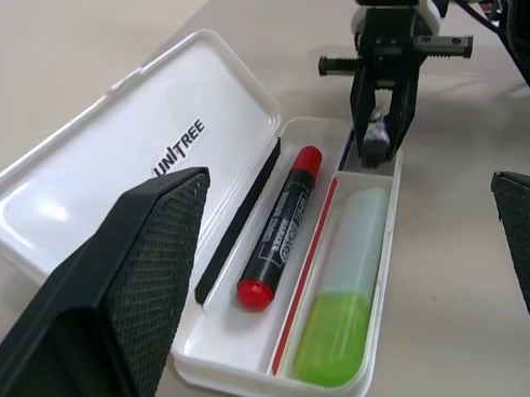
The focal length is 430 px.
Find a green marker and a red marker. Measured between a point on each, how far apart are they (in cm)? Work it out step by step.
Green marker: pixel (329, 354), depth ≈ 17.0 cm
Red marker: pixel (257, 284), depth ≈ 20.2 cm
Gap in the image plane ≈ 3.9 cm
Depth gap = 20.2 - 17.0 = 3.2 cm
Straight-line distance = sqrt(gap in the image plane^2 + depth gap^2) = sqrt(3.9^2 + 3.2^2) = 5.0 cm
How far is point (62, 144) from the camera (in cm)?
18.0
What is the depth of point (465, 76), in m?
0.41
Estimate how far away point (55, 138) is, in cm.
17.5
